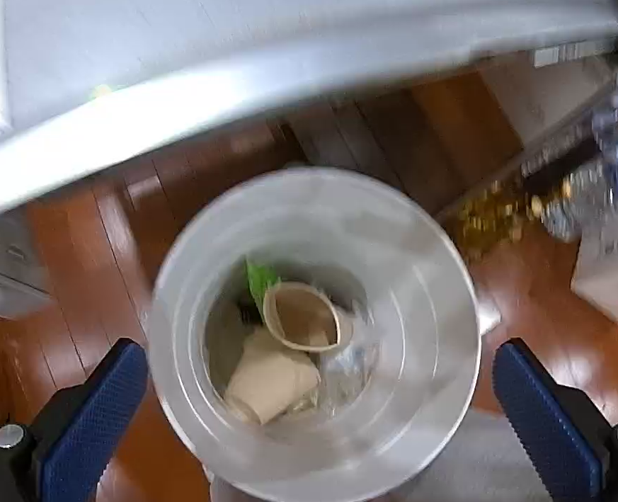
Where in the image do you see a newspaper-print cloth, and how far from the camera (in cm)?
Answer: I don't see a newspaper-print cloth.
